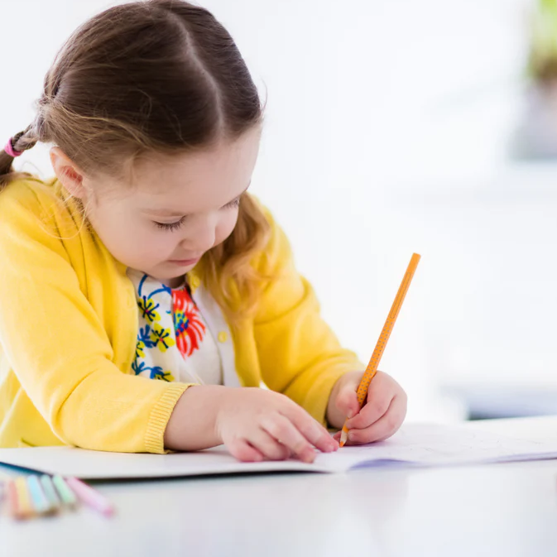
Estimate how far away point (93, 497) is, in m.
0.987
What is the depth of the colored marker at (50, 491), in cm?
99.3
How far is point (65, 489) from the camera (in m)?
0.990
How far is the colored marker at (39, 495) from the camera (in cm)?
97.7
